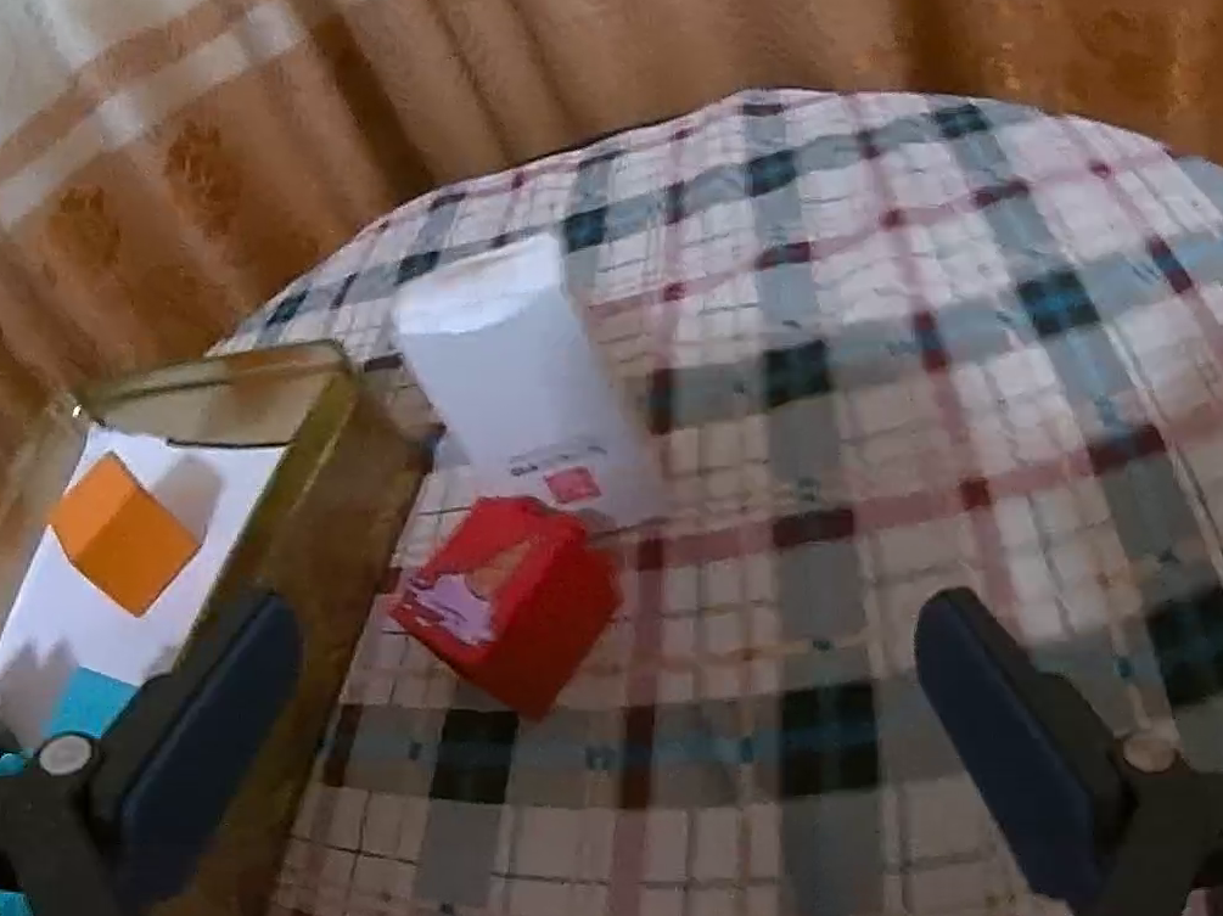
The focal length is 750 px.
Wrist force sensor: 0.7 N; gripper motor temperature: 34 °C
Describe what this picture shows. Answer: A gripper with two dark jaws is over a plaid cloth that holds a red block-like object, a white box-like object and a gold-coloured container with an orange block and a blue item inside, with brown and orange drapery behind.
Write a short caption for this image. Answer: Gripper jaws above a plaid cloth with colourful blocks and a container.
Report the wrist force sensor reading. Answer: 0.7 N
Jaw opening for the red box at [512, 605]? Answer: 43 millimeters
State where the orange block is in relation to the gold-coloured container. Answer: The orange block is inside the gold-coloured container, on a white surface.
